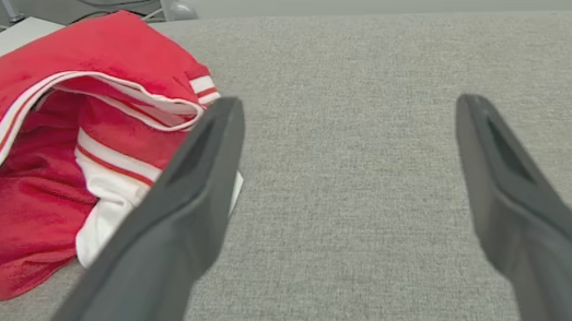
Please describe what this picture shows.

A crumpled red garment with white striped trim lies at the left of a grey, textured surface, with two dark gripper fingers extending into view from the lower left and right.

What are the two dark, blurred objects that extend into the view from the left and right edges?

The gripper's fingers

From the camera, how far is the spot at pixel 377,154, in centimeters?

30.6 cm

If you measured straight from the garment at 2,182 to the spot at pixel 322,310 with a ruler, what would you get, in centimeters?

16.7 cm

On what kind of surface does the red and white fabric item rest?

A grey, textured surface

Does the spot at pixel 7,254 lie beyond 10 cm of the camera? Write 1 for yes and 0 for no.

1

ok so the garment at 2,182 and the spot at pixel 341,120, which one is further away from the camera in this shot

The spot at pixel 341,120

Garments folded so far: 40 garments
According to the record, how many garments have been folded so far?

40 garments

